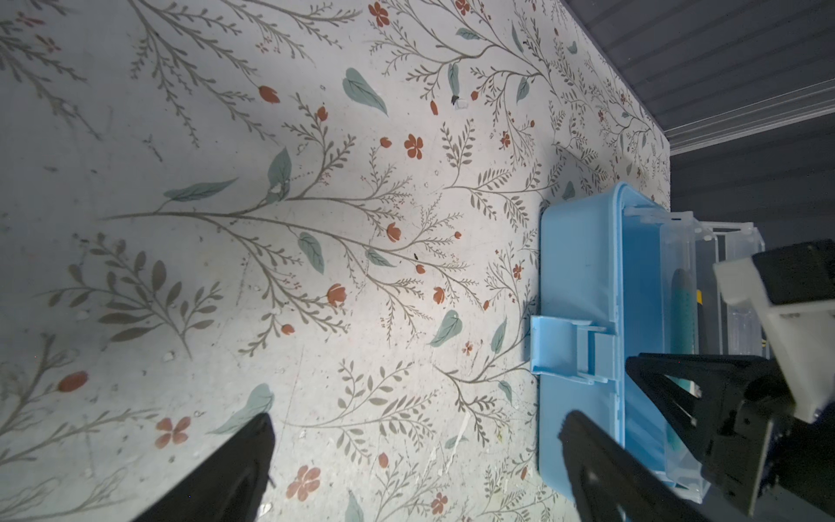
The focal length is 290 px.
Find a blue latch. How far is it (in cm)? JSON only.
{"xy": [572, 346], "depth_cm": 25.1}
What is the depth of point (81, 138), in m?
0.11
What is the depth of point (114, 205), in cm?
11.7
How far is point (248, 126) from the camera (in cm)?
14.6
